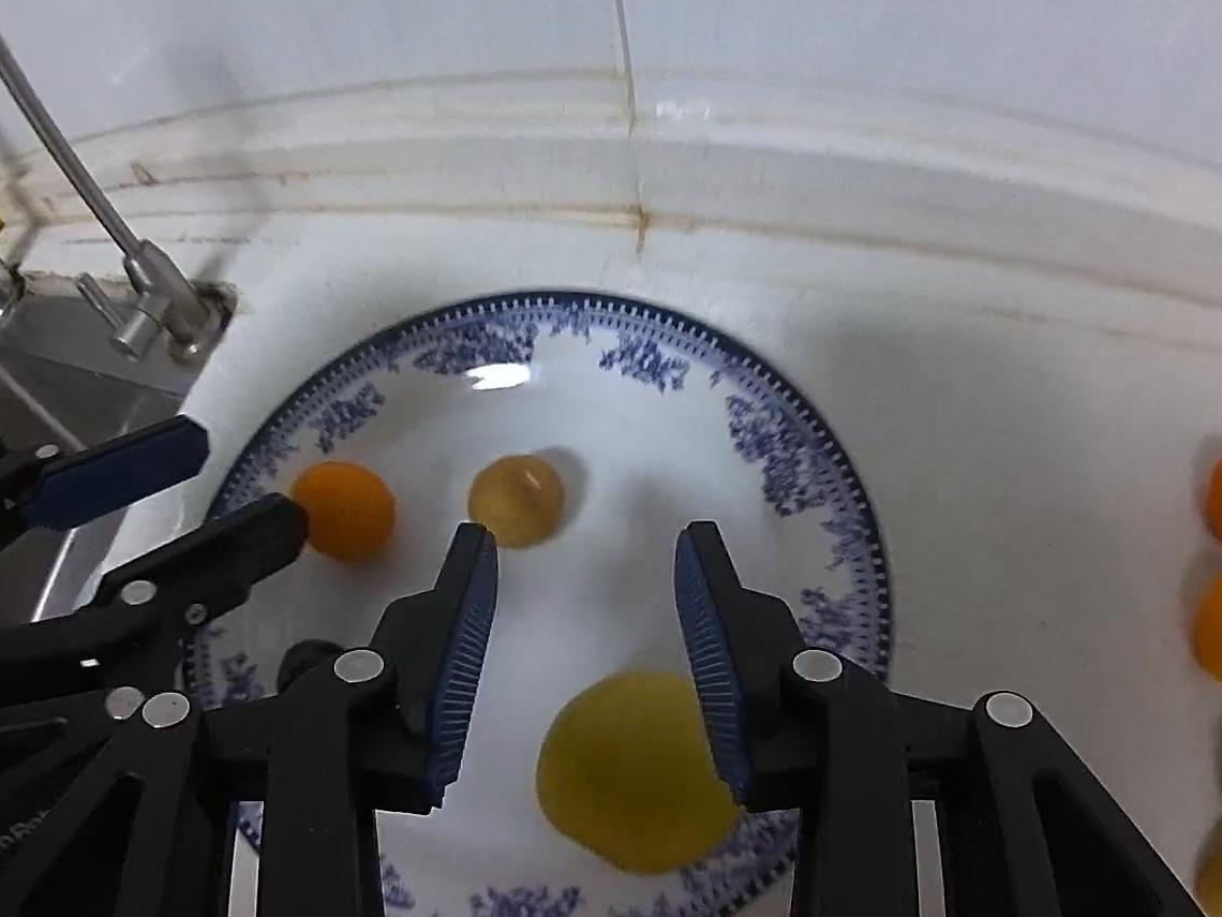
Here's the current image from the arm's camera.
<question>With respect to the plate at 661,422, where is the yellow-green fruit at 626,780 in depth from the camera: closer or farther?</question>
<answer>Closer</answer>
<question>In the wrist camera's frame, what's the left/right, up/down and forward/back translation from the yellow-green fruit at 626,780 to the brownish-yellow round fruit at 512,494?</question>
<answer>3 cm left, 5 cm up, 7 cm forward</answer>
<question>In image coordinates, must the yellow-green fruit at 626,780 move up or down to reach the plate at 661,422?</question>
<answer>Up</answer>
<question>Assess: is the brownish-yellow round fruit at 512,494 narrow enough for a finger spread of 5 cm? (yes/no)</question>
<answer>Yes</answer>
